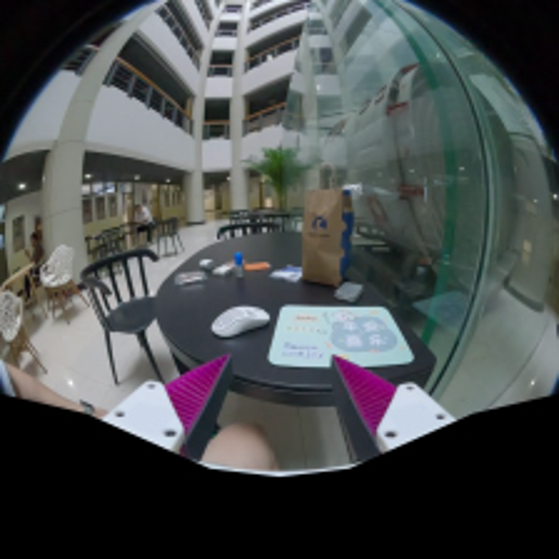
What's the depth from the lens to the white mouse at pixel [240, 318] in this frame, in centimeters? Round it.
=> 43 cm, roughly.
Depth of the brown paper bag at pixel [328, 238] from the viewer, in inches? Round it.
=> I'd say 24 in.
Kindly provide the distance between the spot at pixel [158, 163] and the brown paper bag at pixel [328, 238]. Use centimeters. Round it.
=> ~636 cm
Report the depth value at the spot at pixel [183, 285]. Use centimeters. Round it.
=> I'd say 68 cm.
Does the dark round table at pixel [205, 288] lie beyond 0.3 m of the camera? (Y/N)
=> Y
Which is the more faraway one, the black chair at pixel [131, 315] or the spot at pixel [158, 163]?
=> My answer is the spot at pixel [158, 163].
